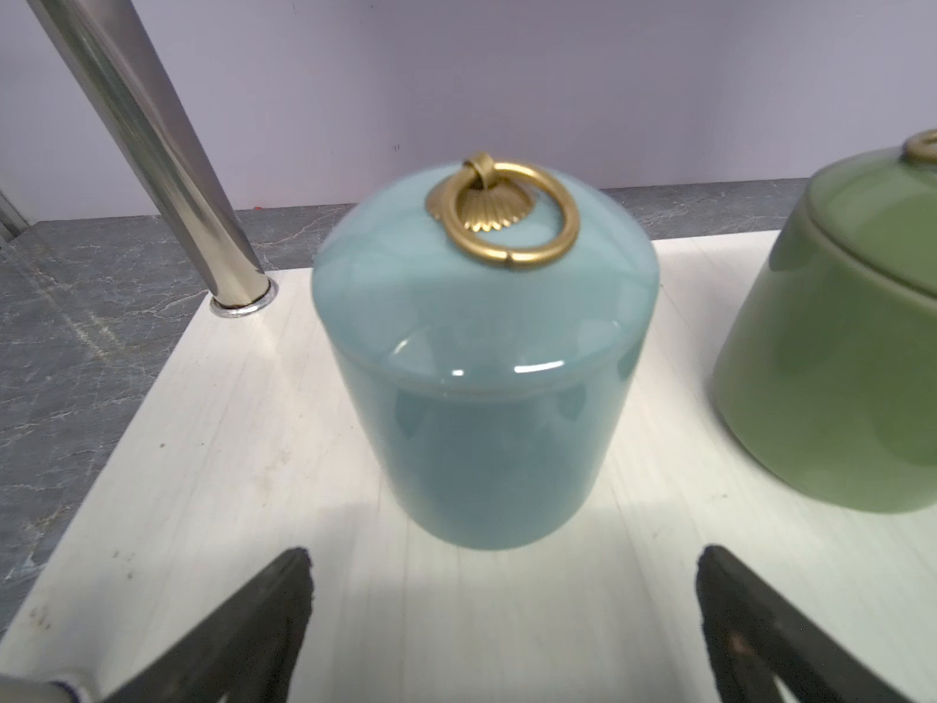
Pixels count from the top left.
- In 3D, how far are the fingertips from the metal post at [98, 33] in inches? Say it as you would aloud.
- Seven inches.
- Which way is the glossy green ceramic canister at [882, 376] from the gripper, left or right?
- Right.
- Check the wrist cam and decide if the hand goes up or down to aim at the glossy green ceramic canister at [882, 376].
- Up.
